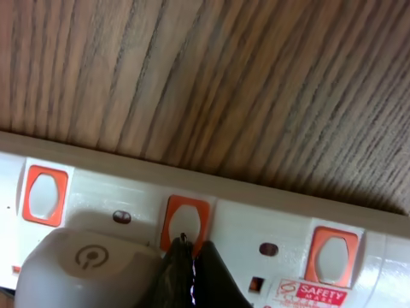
The distance between the lens and the surface at (325, 85) is 10 cm.
Straight-line distance, the white power strip at (406, 249) to the rounded white adapter at (92, 265): 11 cm.
The distance of the surface at (48, 110) from the surface at (50, 264) is about 7 cm.
Out of the surface at (353, 251) and the surface at (50, 264), the one further from the camera is the surface at (353, 251).
The estimated depth of the rounded white adapter at (92, 265) from the camera is 8 cm.
From where the picture was taken, the white power strip at (406, 249) is about 10 cm away.
The camera sees the surface at (157, 257) at a depth of 9 cm.
